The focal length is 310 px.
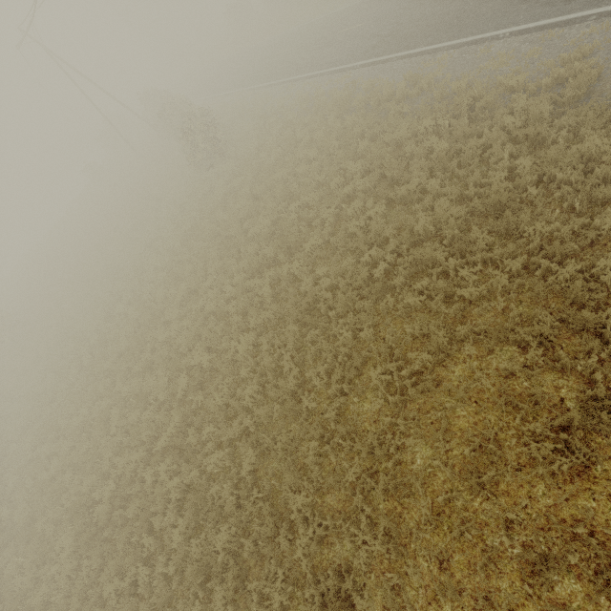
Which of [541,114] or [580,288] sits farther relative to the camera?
[541,114]

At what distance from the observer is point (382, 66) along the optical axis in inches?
582

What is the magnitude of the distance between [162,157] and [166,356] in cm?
2298

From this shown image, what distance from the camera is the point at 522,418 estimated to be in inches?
223

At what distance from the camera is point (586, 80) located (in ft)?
26.2

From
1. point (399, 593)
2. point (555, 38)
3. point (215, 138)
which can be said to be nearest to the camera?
point (399, 593)

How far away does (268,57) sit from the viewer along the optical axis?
25312 mm

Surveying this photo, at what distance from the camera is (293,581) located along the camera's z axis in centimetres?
630

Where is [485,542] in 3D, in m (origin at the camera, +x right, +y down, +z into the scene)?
(3.02, 3.98, 5.12)

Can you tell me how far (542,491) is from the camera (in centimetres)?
507

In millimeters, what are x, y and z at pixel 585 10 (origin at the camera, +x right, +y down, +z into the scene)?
(8613, -9082, 9391)

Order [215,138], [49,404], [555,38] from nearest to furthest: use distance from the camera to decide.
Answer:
[555,38]
[49,404]
[215,138]

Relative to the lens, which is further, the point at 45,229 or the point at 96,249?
the point at 45,229

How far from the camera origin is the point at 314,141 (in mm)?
14680

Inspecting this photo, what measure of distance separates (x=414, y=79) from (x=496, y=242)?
905 centimetres

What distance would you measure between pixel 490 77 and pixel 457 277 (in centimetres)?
793

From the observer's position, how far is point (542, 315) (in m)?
6.10

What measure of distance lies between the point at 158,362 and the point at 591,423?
12.4m

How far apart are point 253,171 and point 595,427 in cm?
1631

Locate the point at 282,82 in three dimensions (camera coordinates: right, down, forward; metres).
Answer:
(-1.61, -15.37, 21.06)

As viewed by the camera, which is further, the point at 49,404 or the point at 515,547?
the point at 49,404

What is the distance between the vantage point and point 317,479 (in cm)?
695
